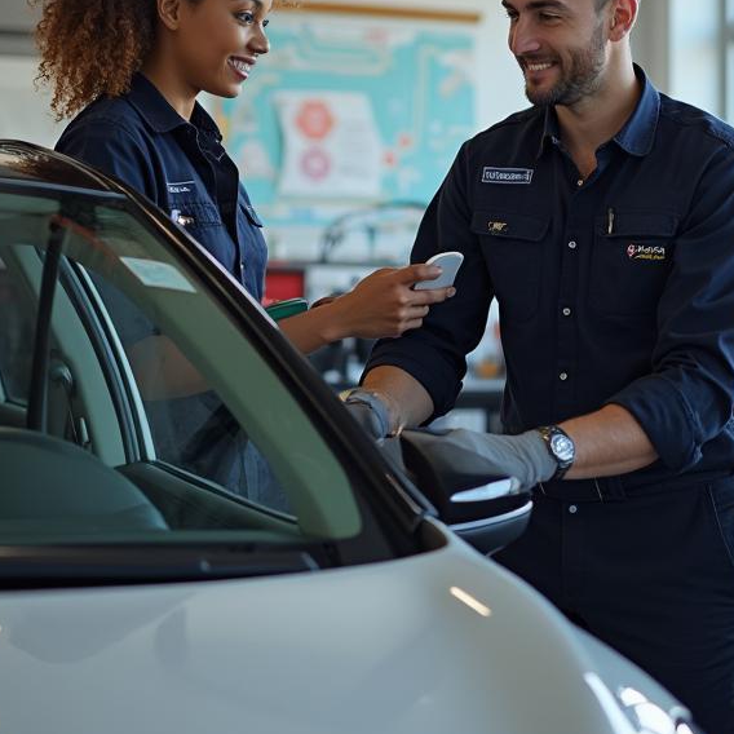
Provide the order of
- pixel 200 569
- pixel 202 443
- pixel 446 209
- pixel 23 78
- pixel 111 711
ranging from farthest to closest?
1. pixel 23 78
2. pixel 446 209
3. pixel 202 443
4. pixel 200 569
5. pixel 111 711

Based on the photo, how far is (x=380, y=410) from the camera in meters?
1.69

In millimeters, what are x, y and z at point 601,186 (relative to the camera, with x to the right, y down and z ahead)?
(307, -236, 1828)

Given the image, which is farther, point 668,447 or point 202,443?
point 668,447

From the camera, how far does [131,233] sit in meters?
1.38

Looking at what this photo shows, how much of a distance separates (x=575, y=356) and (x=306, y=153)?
4.00 meters

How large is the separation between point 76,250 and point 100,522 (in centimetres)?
37

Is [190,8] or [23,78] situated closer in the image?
[190,8]

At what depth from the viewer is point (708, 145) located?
179 centimetres

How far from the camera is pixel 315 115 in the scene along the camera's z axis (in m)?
5.70

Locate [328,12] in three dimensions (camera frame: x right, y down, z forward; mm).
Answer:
(-157, -1445, 5666)

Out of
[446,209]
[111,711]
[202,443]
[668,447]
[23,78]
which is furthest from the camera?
[23,78]

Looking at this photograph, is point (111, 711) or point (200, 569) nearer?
point (111, 711)

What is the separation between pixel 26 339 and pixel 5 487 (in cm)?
37

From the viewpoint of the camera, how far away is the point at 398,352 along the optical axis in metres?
1.89

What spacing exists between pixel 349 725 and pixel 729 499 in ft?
3.17

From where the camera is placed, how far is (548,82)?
1840 millimetres

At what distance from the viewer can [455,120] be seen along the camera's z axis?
19.2ft

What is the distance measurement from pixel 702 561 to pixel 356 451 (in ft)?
2.29

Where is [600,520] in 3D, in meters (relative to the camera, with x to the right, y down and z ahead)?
(0.29, 0.19, 1.77)

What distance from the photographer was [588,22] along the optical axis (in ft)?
6.00

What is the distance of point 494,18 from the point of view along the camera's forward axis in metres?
5.87

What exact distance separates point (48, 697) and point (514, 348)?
108 centimetres
